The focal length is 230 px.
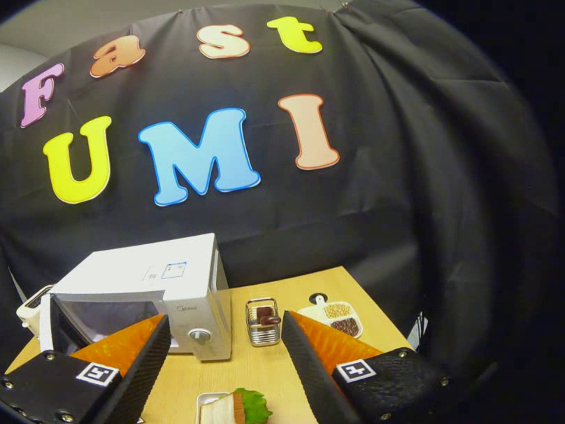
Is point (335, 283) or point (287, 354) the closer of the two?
point (287, 354)

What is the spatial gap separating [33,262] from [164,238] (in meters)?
0.62

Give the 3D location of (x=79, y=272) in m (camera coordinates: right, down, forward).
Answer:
(-0.508, 0.177, 0.377)

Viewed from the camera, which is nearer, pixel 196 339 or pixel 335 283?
pixel 196 339

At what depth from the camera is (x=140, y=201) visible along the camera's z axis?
1.950ft

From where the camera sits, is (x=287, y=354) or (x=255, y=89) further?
(x=255, y=89)

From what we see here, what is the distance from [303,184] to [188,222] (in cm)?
39.5

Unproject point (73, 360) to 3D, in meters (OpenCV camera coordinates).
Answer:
(-0.081, 0.073, 0.041)

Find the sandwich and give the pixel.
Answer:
(233, 414)

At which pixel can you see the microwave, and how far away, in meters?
[156, 284], 0.346 meters

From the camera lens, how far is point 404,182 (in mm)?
741

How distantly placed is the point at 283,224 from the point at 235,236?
162mm

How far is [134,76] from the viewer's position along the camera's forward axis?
0.51 m

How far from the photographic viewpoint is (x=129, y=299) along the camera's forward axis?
31.7 cm

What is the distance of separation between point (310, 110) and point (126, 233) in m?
0.78

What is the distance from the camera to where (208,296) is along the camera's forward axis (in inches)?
13.17

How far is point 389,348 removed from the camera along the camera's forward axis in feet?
1.24

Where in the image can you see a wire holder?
(263,322)

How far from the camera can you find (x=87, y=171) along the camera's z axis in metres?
0.52

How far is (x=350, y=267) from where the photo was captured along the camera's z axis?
80.0 cm
